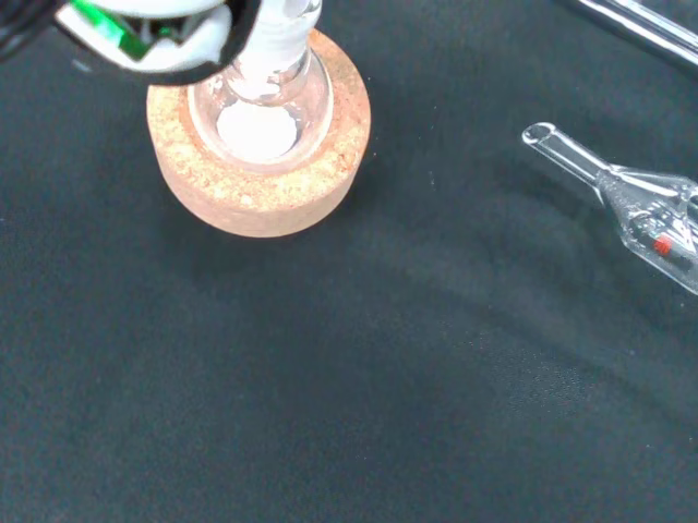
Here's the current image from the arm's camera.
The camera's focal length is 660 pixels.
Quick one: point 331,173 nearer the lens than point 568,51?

yes

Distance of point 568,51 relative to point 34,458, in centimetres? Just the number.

26.8

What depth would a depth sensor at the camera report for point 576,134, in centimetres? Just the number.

29.0

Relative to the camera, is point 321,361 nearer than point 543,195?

yes

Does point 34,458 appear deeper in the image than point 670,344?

no

